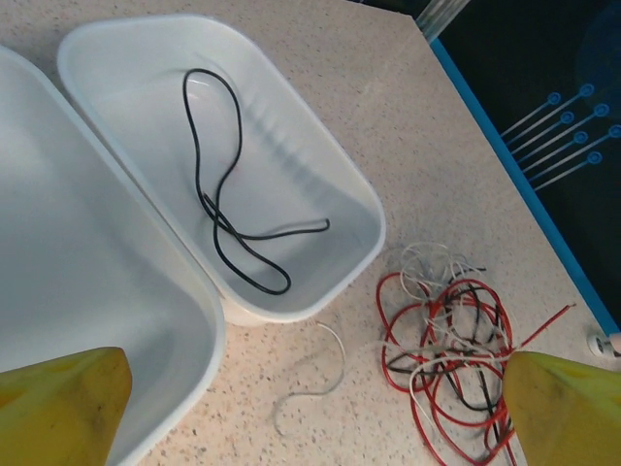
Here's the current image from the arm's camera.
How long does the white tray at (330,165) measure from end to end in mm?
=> About 245 mm, I think.
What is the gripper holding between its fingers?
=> Nothing
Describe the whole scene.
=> Two white plastic containers sit on a speckled, light-coloured surface, and one has a black cord in it. A tangle of red, black and white wires lies to the right, with a loose pale strand nearby. Yellow gripper fingers show at the lower left and right edges, and a dark area with a blue border is at the upper right.
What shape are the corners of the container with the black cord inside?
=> Rounded
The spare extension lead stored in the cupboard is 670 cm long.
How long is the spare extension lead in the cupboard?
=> 670 cm
